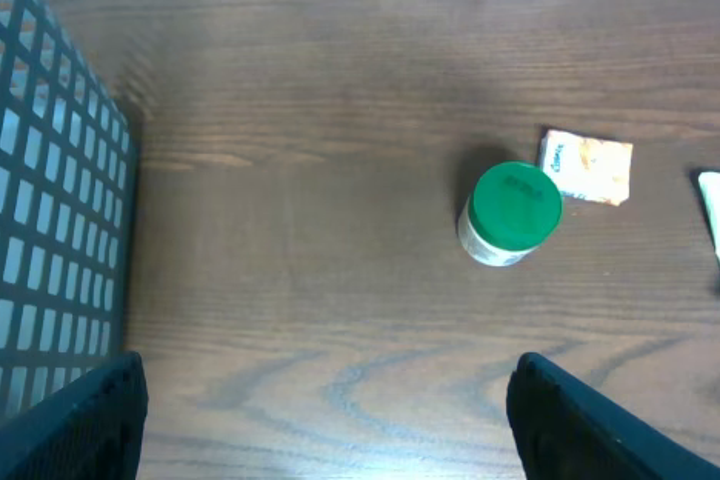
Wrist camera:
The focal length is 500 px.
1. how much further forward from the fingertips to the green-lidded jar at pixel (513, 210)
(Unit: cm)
Roughly 26.1 cm
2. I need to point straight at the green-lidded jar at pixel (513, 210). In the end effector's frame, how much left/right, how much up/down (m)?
0.141 m right, then 0.095 m down
